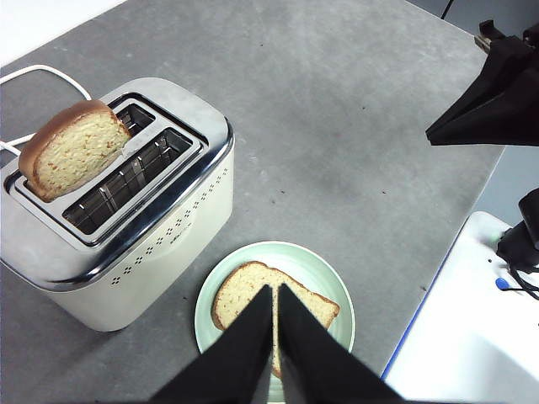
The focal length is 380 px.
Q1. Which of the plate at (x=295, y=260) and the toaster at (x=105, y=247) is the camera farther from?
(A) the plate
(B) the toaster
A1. A

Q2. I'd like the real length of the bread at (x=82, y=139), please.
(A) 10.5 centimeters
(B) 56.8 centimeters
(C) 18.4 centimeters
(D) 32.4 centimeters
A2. A

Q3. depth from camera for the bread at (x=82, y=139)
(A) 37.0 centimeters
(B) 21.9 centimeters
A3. A

